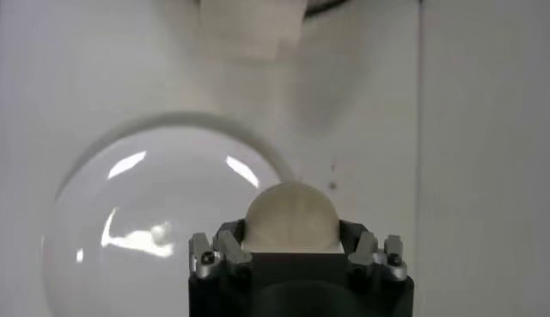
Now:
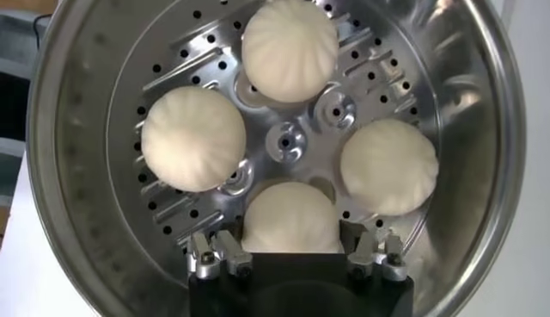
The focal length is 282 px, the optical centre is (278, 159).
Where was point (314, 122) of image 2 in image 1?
out of view
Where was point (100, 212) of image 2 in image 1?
out of view
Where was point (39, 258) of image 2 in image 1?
[33, 76]
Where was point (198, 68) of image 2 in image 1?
out of view
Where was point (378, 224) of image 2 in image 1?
out of view
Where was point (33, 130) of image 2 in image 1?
out of view
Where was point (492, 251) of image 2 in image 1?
out of view
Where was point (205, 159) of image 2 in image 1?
out of view
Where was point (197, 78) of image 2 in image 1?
out of view
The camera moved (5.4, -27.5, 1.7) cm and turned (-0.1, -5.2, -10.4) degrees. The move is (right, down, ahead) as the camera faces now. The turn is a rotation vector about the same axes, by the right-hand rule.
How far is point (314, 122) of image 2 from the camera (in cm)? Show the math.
Match in image 1: out of view, so can't triangulate
Depth by eye: about 23.9 cm
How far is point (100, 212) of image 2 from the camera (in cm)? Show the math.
Match in image 1: out of view, so can't triangulate
Depth by eye: about 19.3 cm
